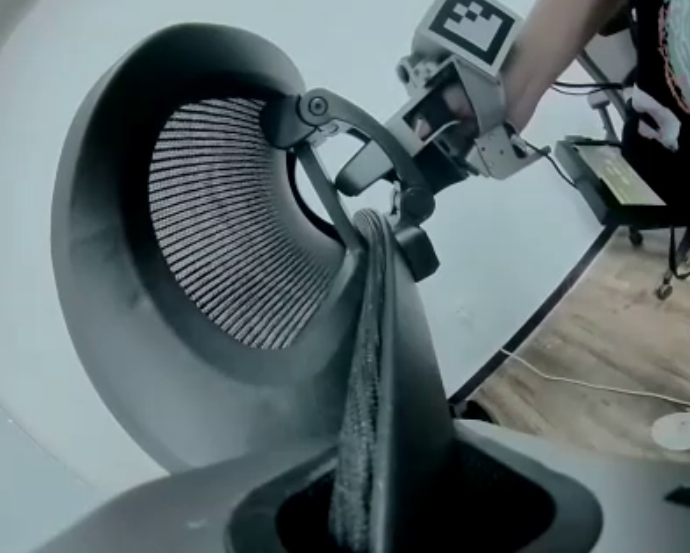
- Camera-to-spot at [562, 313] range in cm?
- ~88.5 centimetres
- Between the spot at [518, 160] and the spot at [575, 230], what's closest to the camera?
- The spot at [518, 160]
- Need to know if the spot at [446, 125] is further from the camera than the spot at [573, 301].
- No
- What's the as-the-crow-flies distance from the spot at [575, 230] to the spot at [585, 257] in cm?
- ~15.0 centimetres
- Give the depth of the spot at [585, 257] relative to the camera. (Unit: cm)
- ~91.5 centimetres
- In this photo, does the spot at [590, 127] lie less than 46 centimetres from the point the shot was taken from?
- No
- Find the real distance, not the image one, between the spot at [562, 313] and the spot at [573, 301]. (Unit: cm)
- ~7.9 centimetres
